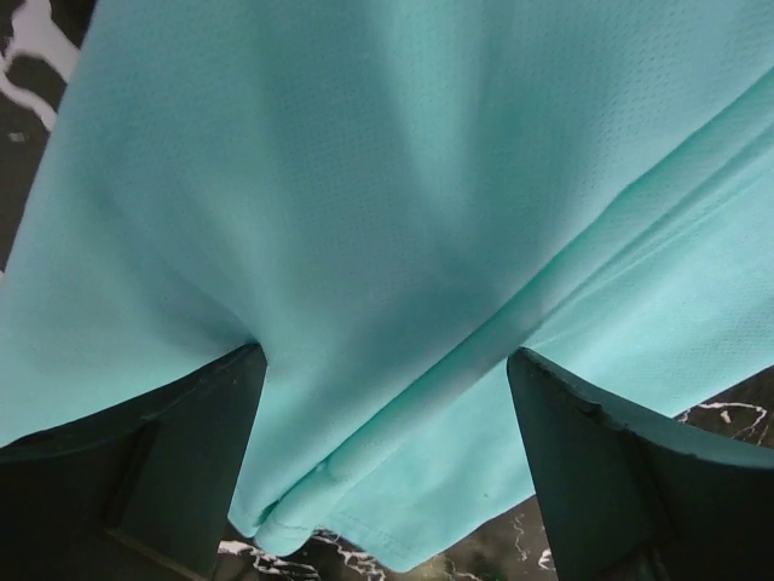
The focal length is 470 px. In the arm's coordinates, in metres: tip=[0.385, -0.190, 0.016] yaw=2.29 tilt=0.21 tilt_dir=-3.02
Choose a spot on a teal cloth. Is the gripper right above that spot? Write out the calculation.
Teal cloth: pixel (396, 193)
Spot straight below the gripper: (382, 356)
Error right in the image ≈ 0.003 m
Error up in the image ≈ 0.056 m
Image right, in the arm's axes = (cos(yaw), sin(yaw)) = (cos(2.29), sin(2.29)) = (-0.659, 0.752)
Image up, in the arm's axes = (-sin(yaw), cos(yaw)) = (-0.752, -0.659)
Move = error right × image right + error up × image up = 0.003 × (-0.659, 0.752) + 0.056 × (-0.752, -0.659) = (-0.044, -0.035) m
Goal = tip + move = (0.385, -0.190) + (-0.044, -0.035) = (0.341, -0.225) m
Length of the move = √((-0.044)² + (-0.035)²) = 0.056 m
Lined up (within 0.02 m)? 0.056 ≥ 0.02, so no
